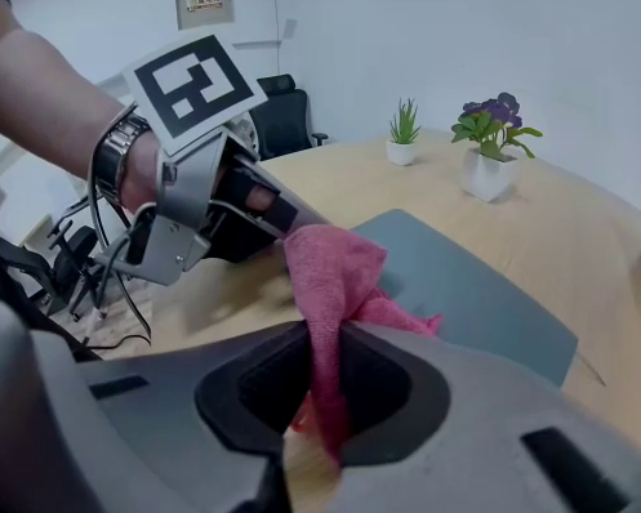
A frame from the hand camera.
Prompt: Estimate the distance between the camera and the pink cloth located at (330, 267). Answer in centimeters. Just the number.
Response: 11.2

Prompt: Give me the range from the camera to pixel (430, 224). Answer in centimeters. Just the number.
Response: 21.7

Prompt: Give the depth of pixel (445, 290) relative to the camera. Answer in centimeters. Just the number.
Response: 14.1

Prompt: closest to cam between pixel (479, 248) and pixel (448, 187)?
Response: pixel (479, 248)

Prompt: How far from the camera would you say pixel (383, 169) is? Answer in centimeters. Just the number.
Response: 35.8

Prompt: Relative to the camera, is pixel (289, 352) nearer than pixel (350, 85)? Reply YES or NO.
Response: YES.

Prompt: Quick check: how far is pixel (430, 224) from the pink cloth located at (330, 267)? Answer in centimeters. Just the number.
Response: 17.2

